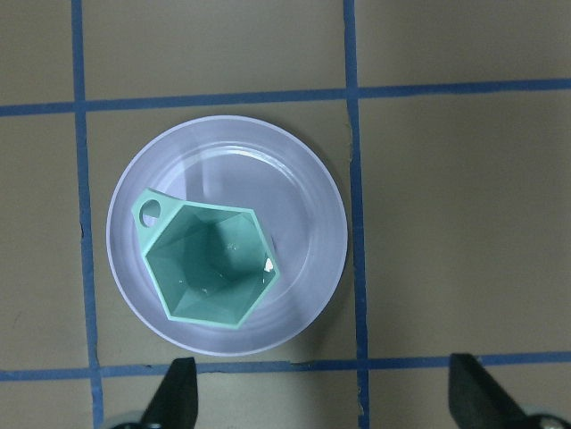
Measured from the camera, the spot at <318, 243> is 14.1 in away.
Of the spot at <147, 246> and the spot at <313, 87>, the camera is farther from the spot at <313, 87>.
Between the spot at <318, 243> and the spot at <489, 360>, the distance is 7.2 in.
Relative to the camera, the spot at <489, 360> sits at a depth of 14.4 in.
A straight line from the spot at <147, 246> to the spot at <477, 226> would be 10.8 in long.
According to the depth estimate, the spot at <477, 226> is 14.3 in from the camera.
